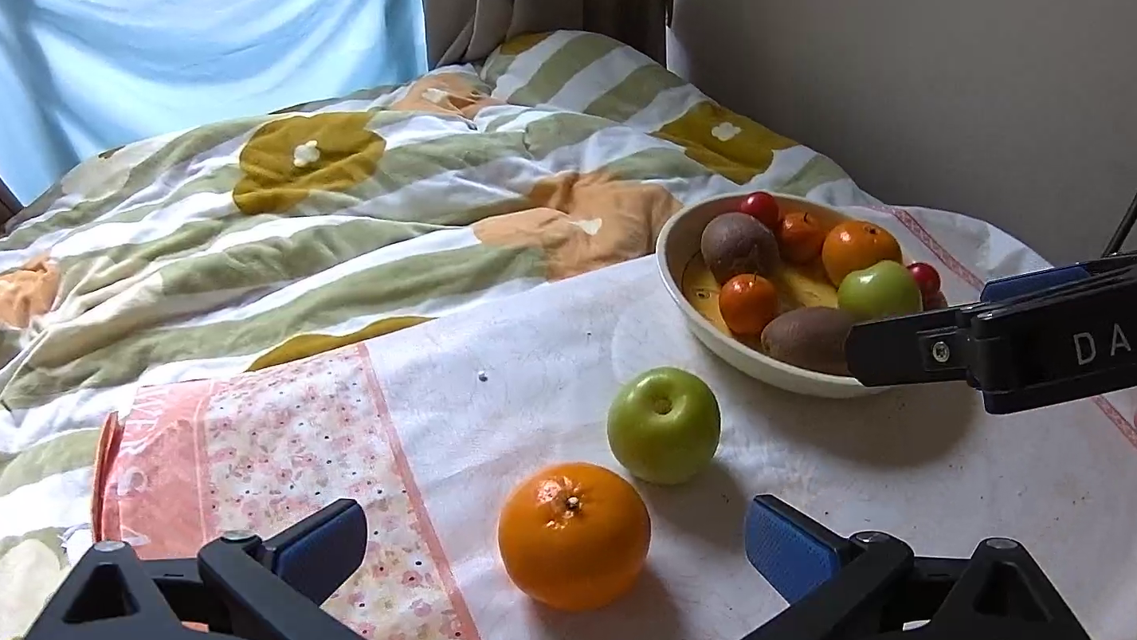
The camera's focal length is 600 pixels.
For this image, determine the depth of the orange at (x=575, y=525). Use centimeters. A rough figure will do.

about 21 centimeters

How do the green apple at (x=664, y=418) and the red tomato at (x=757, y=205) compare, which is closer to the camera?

the green apple

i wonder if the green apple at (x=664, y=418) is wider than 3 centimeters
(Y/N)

Y

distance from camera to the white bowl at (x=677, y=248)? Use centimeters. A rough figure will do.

about 38 centimeters

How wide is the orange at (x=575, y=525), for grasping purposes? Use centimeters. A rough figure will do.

about 6 centimeters

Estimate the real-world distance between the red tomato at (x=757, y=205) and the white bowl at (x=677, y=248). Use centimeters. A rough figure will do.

about 7 centimeters

